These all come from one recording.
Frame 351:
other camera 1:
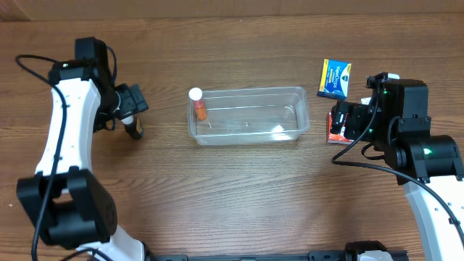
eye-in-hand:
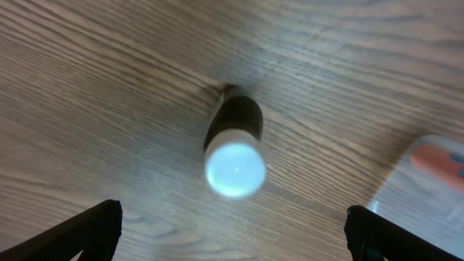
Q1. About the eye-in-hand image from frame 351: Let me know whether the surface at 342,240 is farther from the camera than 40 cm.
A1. No

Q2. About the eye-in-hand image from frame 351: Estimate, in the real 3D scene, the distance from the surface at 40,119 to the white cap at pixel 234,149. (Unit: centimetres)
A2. 20.6 cm

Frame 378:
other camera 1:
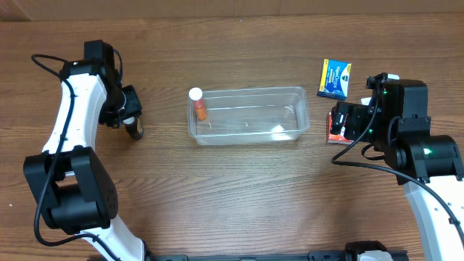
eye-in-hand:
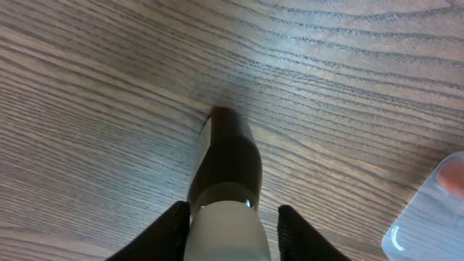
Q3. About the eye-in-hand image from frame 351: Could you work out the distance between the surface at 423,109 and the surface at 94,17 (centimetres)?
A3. 29.9 cm

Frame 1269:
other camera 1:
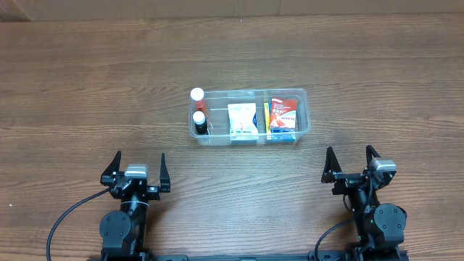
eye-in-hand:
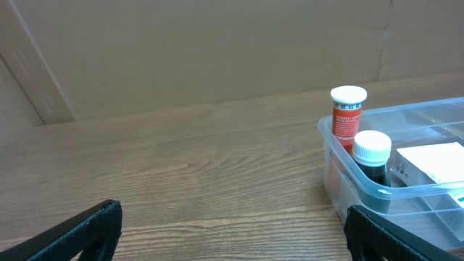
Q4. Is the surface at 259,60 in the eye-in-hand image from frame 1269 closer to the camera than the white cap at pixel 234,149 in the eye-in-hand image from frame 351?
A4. No

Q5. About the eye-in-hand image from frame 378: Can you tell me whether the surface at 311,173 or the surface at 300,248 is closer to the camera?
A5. The surface at 300,248

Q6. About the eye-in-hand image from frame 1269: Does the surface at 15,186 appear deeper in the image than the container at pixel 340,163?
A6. Yes

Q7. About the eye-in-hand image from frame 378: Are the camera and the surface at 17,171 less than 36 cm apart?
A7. Yes

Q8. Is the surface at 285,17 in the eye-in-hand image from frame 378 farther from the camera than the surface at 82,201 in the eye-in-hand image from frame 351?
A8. No

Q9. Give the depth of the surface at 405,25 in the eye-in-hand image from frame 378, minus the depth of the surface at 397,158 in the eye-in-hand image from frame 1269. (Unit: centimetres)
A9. -13.9 cm

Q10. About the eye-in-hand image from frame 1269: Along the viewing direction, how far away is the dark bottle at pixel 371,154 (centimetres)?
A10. 20.2 cm

